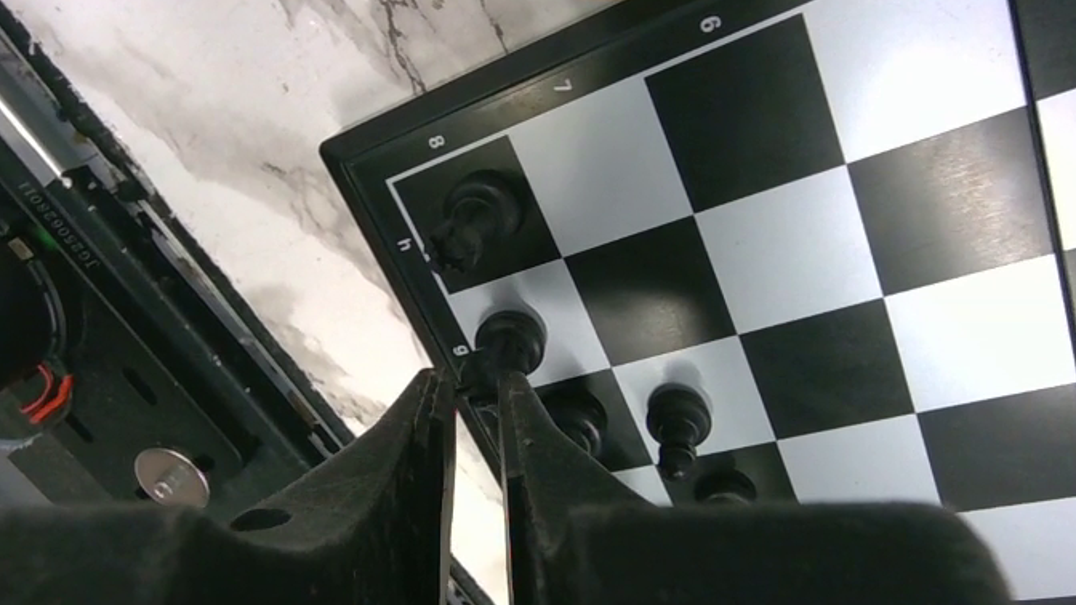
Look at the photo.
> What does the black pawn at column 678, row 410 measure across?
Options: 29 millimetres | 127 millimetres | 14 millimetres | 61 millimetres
14 millimetres
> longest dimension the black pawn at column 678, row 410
22 millimetres
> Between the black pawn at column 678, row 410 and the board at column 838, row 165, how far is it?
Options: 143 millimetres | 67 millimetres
67 millimetres
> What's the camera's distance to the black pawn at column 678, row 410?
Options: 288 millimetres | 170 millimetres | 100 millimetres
170 millimetres
